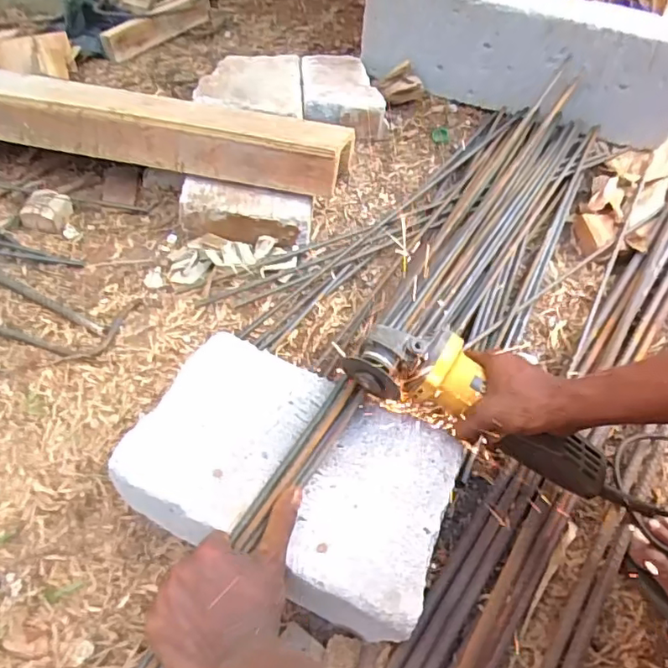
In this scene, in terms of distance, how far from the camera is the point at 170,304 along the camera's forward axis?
0.833 m

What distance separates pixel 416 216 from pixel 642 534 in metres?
0.562

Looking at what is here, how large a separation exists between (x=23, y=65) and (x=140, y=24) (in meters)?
0.285

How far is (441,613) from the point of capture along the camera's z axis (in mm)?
540

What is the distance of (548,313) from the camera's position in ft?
2.724

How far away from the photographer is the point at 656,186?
1004 mm

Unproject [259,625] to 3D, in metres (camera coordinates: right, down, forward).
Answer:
(-0.057, 0.223, 0.431)

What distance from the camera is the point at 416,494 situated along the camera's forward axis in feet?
1.770

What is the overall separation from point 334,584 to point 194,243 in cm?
58.4

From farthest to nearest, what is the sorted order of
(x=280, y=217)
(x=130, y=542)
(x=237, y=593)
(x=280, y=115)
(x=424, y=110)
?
(x=424, y=110) → (x=280, y=115) → (x=280, y=217) → (x=130, y=542) → (x=237, y=593)

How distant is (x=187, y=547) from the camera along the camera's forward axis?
59.1cm

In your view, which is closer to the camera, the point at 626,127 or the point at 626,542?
the point at 626,542

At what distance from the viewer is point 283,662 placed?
0.365 m

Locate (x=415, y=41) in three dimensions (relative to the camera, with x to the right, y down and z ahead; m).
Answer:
(0.160, -0.573, 1.104)

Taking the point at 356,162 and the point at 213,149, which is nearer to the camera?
the point at 213,149

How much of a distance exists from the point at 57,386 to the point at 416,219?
592mm

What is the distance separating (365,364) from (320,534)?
0.163 metres

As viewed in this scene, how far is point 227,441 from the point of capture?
0.568 metres

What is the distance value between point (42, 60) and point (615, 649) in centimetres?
146.4

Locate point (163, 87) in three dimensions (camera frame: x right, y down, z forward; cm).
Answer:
(-38.5, -55.6, 127.0)

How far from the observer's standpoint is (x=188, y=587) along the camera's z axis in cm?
43.9

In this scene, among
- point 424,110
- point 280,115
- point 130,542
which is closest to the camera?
point 130,542

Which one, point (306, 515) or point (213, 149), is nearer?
point (306, 515)
